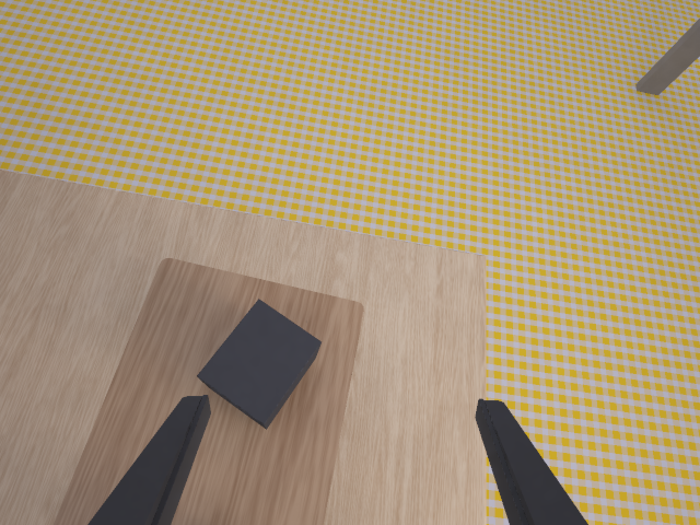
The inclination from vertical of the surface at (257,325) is 90°.
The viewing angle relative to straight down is 24°.
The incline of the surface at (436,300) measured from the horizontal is 0°.
